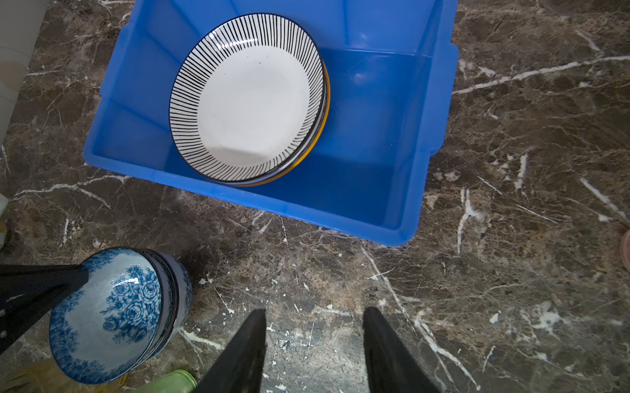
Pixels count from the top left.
Relative to the camera, the striped-rim white plate @ [252, 102] sits at a depth of 11.7 inches.
Looking through the camera, the spot at [328, 259] is about 10.8 inches away.
The camera sees the spot at [531, 348] at a depth of 8.7 inches.
The camera's distance to the blue plastic bin @ [307, 210] comes out to 7.4 inches.
The bowl @ [109, 313] sits 10.3 inches from the camera.
The spot at [543, 317] has a depth from the camera of 8.8 inches.
